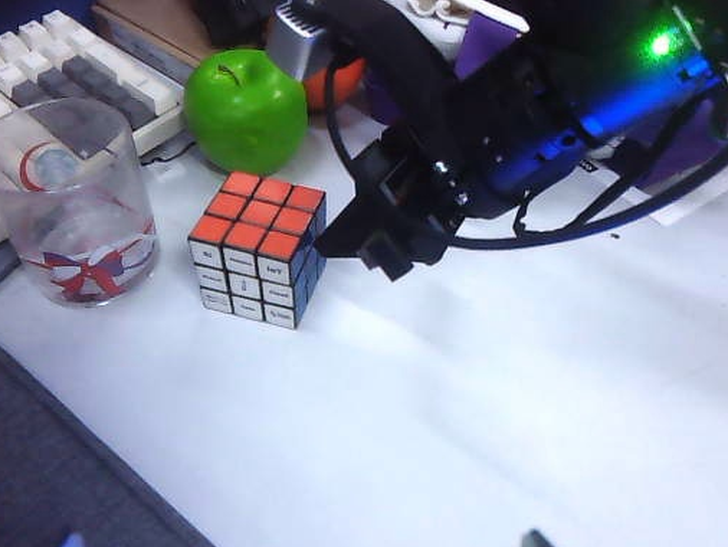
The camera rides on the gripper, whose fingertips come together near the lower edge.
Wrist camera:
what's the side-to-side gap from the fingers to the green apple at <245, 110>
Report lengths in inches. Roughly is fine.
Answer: left by 3 inches
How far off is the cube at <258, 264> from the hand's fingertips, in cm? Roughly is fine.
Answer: 25 centimetres
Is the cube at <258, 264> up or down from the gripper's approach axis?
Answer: down
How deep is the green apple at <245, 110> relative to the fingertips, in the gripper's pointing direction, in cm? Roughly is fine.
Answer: 35 centimetres
